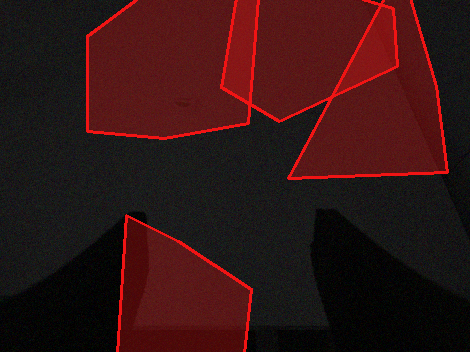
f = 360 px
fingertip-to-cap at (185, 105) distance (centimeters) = 36.5
